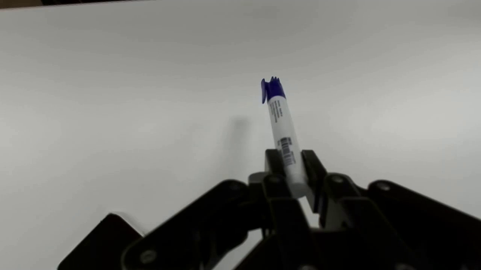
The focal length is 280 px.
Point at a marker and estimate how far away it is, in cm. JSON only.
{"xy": [286, 143], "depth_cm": 16.6}
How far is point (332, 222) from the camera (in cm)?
11.5
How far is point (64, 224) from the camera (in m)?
0.262
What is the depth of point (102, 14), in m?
0.312
